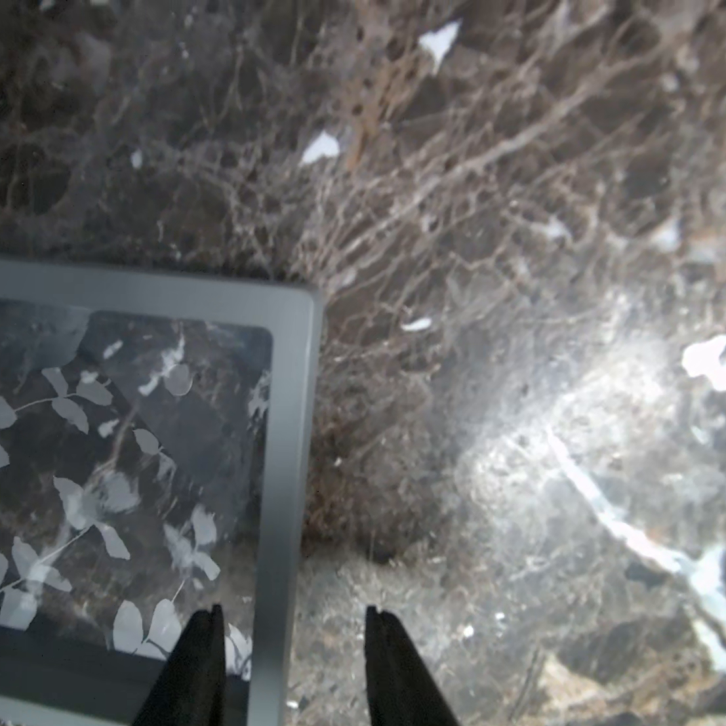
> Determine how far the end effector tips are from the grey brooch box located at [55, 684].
75 mm
